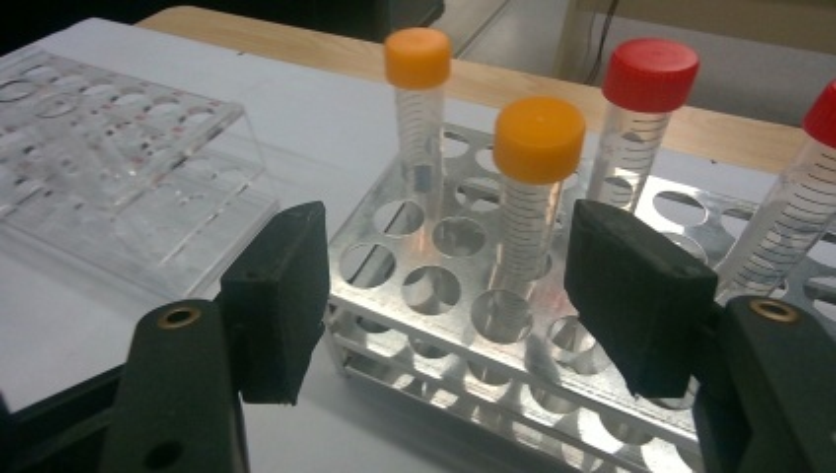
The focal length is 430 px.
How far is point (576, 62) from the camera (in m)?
1.528
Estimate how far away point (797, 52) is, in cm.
182.1
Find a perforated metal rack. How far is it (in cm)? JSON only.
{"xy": [484, 347], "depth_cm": 12.4}
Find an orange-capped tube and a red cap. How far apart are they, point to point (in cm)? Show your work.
Orange-capped tube: pixel (541, 125), depth ≈ 9.9 cm
Red cap: pixel (653, 64), depth ≈ 10.4 cm
Offset across the image ≈ 3.4 cm
Depth offset = 10.4 - 9.9 = 0.5 cm
Straight-line distance = √(offset across the image² + depth offset²) = √(3.4² + 0.5²) = 3.4 cm
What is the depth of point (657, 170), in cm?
28.4
